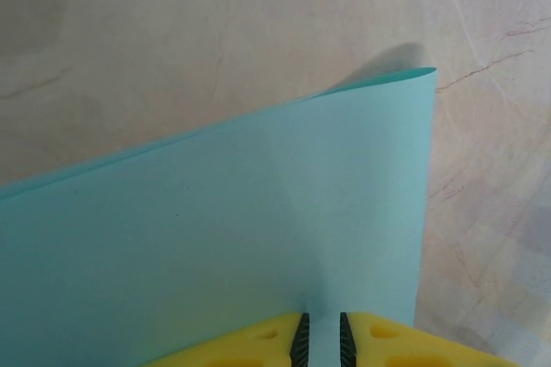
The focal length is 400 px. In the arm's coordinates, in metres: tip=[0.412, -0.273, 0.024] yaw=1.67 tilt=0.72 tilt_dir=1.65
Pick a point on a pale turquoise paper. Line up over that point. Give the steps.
Pale turquoise paper: pixel (143, 252)
Going straight down, the gripper lands at: (316, 326)
Gap right in the image ≈ -0.032 m
Gap up in the image ≈ 0.037 m
Image right, in the arm's axes = (cos(yaw), sin(yaw)) = (cos(1.67), sin(1.67)) = (-0.099, 0.995)
Image up, in the arm's axes = (-sin(yaw), cos(yaw)) = (-0.995, -0.099)
Move = gap right × image right + gap up × image up = -0.032 × (-0.099, 0.995) + 0.037 × (-0.995, -0.099) = (-0.034, -0.036) m
New position = tip + move = (0.412, -0.273) + (-0.034, -0.036) = (0.378, -0.309) m
Length of the move = √((-0.034)² + (-0.036)²) = 0.050 m
Already lined up (within 0.02 m)? 0.050 ≥ 0.02, so no
